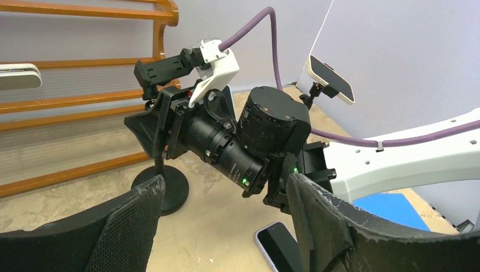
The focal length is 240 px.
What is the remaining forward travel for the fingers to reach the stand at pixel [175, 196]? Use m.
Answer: About 0.159 metres
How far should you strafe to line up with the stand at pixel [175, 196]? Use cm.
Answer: 12.8 centimetres to the left
